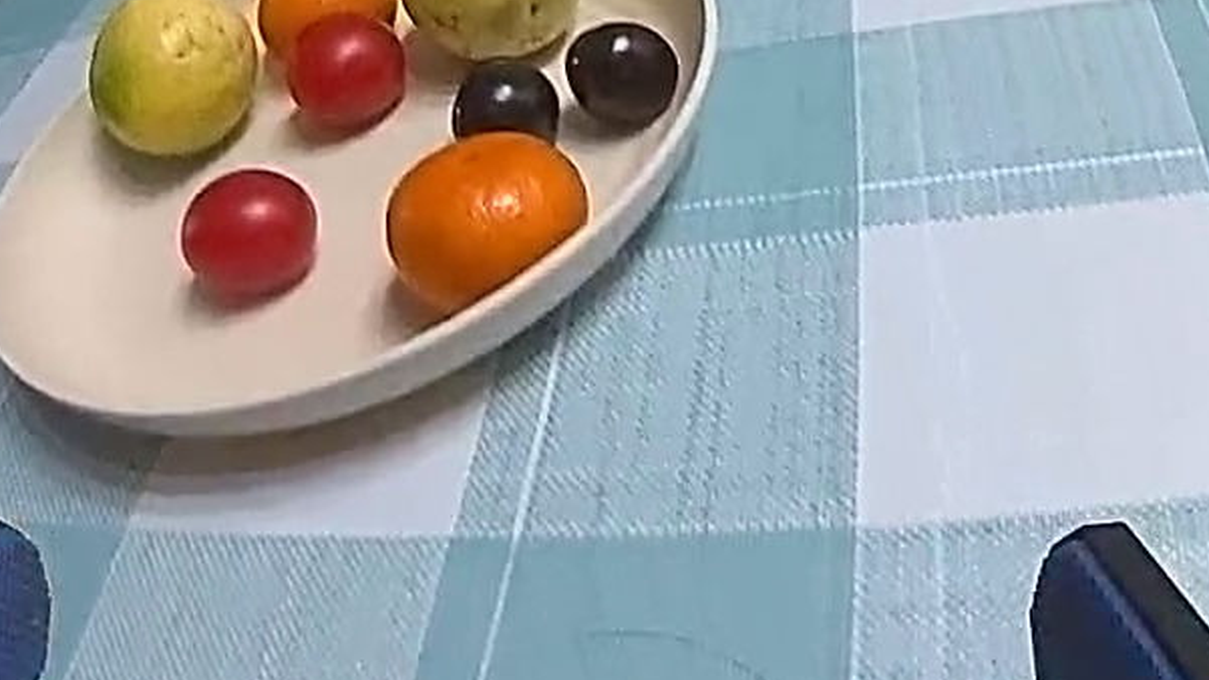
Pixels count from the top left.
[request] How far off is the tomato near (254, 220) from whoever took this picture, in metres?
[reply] 0.27 m.
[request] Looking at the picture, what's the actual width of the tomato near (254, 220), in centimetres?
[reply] 3 cm.
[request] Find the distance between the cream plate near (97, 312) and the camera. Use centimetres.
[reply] 30 cm.
